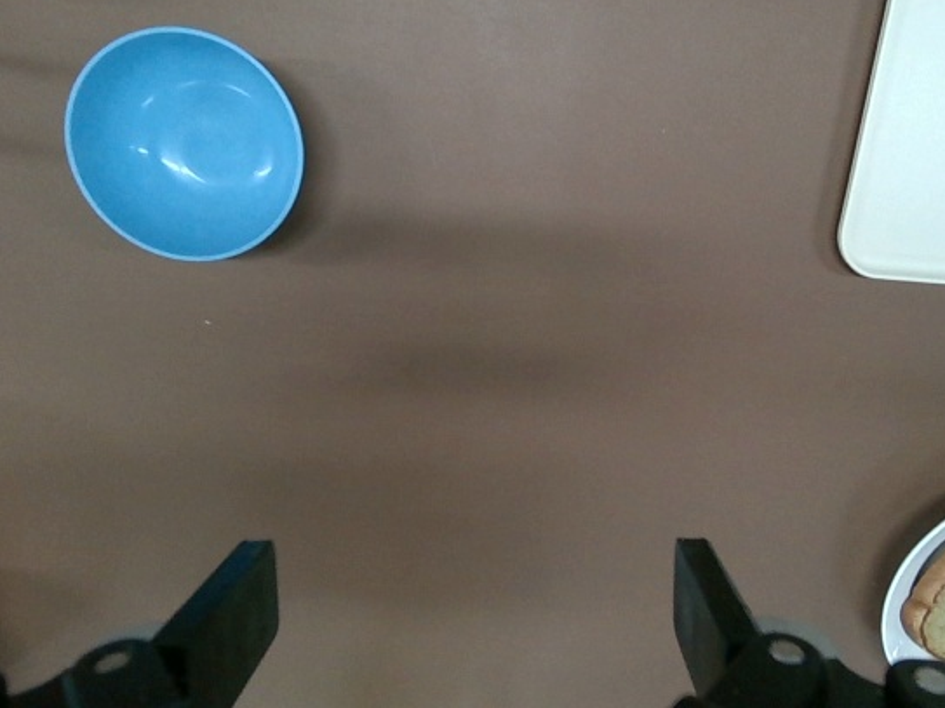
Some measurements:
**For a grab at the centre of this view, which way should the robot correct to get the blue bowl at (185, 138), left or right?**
left

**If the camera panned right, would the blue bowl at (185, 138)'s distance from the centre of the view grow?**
yes

